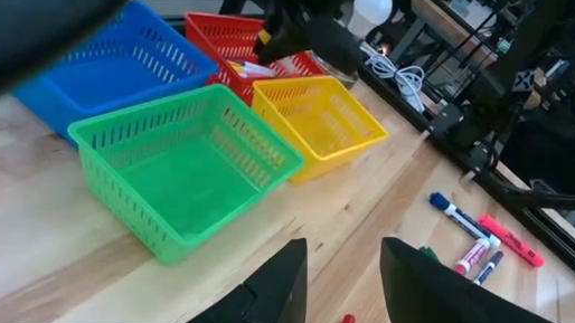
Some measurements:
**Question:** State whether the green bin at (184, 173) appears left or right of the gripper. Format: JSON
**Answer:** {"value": "left"}

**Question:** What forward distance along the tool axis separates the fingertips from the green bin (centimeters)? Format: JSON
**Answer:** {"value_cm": 21.5}

